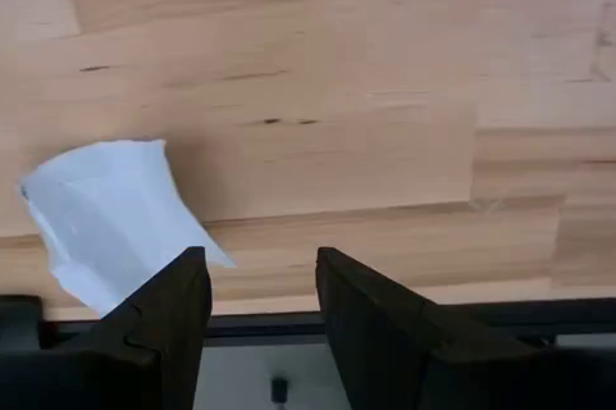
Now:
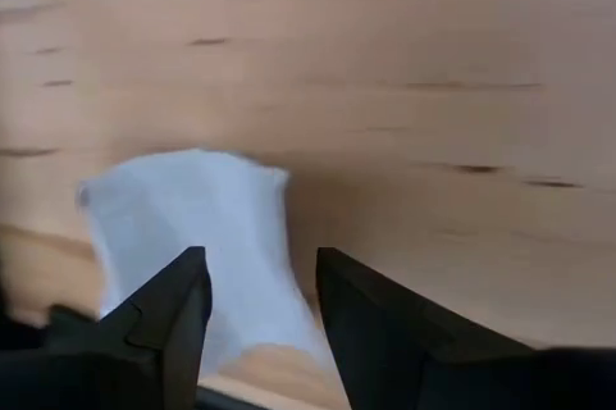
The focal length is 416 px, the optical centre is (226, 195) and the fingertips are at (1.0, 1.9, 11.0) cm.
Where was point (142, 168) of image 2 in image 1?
[63, 162]
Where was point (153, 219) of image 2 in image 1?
[78, 197]
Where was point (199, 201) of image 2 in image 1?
[110, 177]
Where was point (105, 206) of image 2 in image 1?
[41, 197]
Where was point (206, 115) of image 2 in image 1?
[100, 119]
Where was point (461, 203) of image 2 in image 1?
[268, 142]
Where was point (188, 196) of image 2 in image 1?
[102, 175]
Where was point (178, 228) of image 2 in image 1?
[99, 201]
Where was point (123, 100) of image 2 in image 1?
[33, 118]
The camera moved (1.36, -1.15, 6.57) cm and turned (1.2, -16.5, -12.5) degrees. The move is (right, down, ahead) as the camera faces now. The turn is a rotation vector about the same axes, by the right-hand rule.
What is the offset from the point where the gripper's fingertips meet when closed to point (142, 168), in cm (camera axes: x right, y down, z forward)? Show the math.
Same point in image 1: (63, 162)
Lens distortion: small
Without the rotation = (63, 162) rotated by (-1.2, 16.5, 12.5) degrees = (199, 153)
Parallax in x = 199 - 142 = 57 px
Pixels from centre = 199 - 226 = -27 px
Depth = (focal length × move right - pixels from centre × move ahead) / parallax = (416 × 1.36 - (-27) × 6.57) / 57 = (565.76 - (-177.39)) / 57 = 743.15 / 57 = 13.0 cm
Right of the camera = (x - centre x) × depth / focal length = (142 - 226) × 13.0 / 416 = -2.6 cm
Down from the camera = (y - centre y) × depth / focal length = (168 - 195) × 13.0 / 416 = -0.8 cm
From the fingertips = (right, down, depth) - fingertips = (-2.6, -0.8, 13.0) - (1.0, 1.9, 11.0) = (-3.6, -2.7, 2.0) cm
Is that point where the fingertips would close? no
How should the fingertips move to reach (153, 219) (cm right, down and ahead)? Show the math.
Same point in image 1: (78, 197)
Lens distortion: small
Without the rotation = (78, 197) rotated by (-1.2, 16.5, 12.5) degrees = (205, 188)
Parallax in x = 205 - 153 = 52 px
Pixels from centre = 205 - 226 = -21 px
Depth = (focal length × move right - pixels from centre × move ahead) / parallax = (416 × 1.36 - (-21) × 6.57) / 52 = (565.76 - (-137.97)) / 52 = 703.73 / 52 = 13.5 cm
Right of the camera = (x - centre x) × depth / focal length = (153 - 226) × 13.5 / 416 = -2.4 cm
Down from the camera = (y - centre y) × depth / focal length = (219 - 195) × 13.5 / 416 = 0.8 cm
From the fingertips = (right, down, depth) - fingertips = (-2.4, 0.8, 13.5) - (1.0, 1.9, 11.0) = (-3.4, -1.1, 2.5) cm
Is that point where the fingertips would close? no
